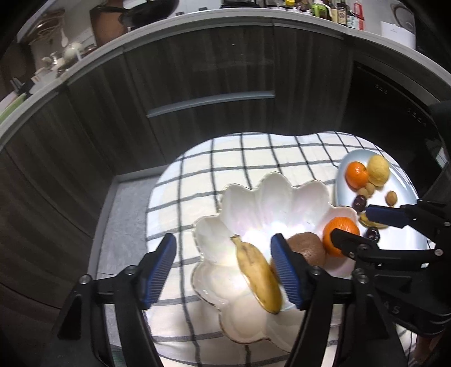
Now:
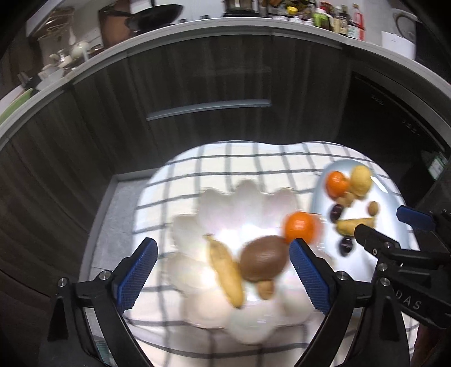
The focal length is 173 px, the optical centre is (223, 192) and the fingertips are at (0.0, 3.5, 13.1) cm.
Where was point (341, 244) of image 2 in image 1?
[368, 235]
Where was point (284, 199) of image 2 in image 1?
[315, 193]
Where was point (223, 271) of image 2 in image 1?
[256, 276]
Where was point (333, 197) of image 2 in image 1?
[354, 188]
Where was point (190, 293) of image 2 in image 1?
[221, 304]
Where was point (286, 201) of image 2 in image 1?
[318, 195]
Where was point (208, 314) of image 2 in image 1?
[245, 325]
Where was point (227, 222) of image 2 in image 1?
[255, 221]
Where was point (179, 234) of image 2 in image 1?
[203, 237]
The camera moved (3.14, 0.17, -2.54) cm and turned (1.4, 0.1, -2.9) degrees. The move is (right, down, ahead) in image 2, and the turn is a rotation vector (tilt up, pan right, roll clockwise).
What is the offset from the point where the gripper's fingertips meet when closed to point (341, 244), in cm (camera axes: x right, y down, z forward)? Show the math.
In image 1: (368, 235)
Lens distortion: too large to triangulate
Estimated depth ≈ 20.4 cm
Right of the camera ≈ 17.4 cm
Down from the camera ≈ 7.6 cm
From the fingertips = (right, down, depth) - fingertips = (17.4, 7.6, 20.4) - (0.0, 3.5, 13.1) = (17.4, 4.1, 7.3) cm
Would the fingertips close on that exact spot? no
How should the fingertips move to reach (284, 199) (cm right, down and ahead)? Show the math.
In image 1: (315, 193)
Lens distortion: too large to triangulate
Estimated depth ≈ 22.7 cm
Right of the camera ≈ 8.4 cm
Down from the camera ≈ 1.0 cm
From the fingertips = (right, down, depth) - fingertips = (8.4, 1.0, 22.7) - (0.0, 3.5, 13.1) = (8.4, -2.5, 9.6) cm
Would the fingertips close on that exact spot? no
